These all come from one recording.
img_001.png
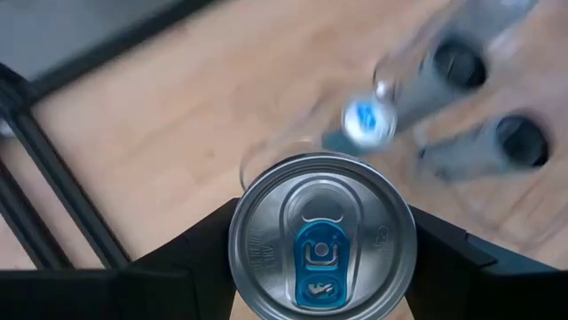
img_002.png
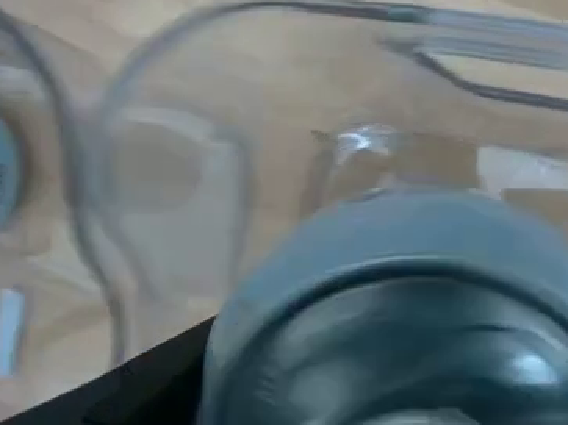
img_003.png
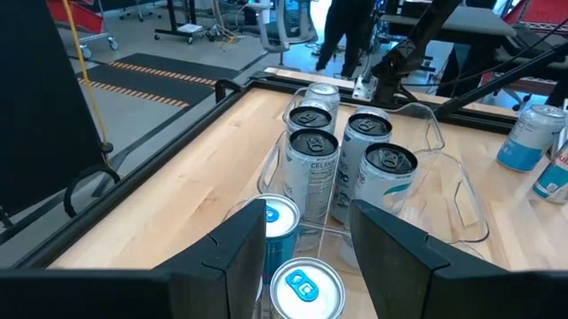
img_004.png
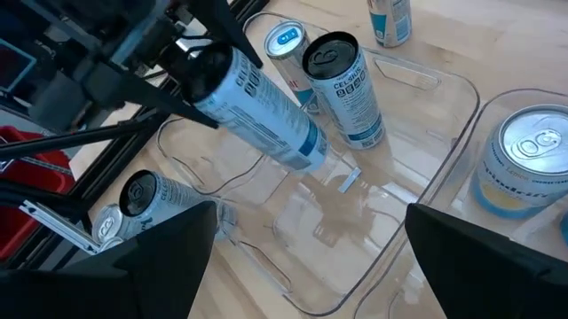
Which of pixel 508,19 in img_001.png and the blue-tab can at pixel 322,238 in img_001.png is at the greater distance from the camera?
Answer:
Pixel 508,19 in img_001.png.
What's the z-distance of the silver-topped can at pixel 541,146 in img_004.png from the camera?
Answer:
Approx. 19.7 cm.
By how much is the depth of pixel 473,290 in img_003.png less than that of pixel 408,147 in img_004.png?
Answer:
31.8 cm.
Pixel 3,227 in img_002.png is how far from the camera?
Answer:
Approx. 22.3 cm.
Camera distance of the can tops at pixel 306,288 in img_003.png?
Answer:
Approx. 15.1 cm.
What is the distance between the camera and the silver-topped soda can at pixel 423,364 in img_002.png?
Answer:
Approx. 6.4 cm.
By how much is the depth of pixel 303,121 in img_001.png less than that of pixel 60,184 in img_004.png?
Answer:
103.8 cm.
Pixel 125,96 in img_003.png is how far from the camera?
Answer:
Approx. 277.5 cm.
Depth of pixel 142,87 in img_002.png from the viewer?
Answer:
Approx. 19.9 cm.
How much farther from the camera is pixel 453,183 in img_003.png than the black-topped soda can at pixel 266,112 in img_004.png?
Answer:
30.5 cm.
